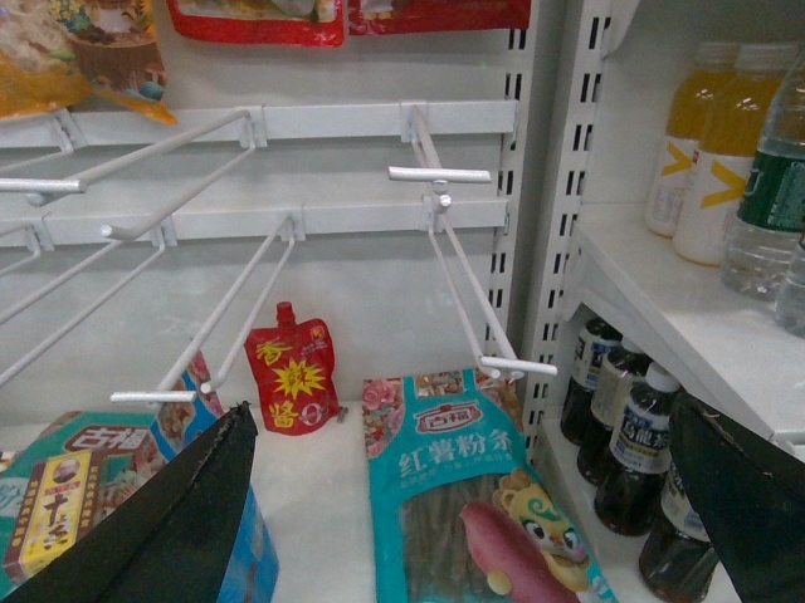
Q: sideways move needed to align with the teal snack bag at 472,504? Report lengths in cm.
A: 4.7 cm to the right
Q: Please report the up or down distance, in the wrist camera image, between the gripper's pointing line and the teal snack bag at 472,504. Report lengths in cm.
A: 32.2 cm down
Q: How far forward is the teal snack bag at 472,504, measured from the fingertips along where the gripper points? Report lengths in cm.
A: 23.9 cm
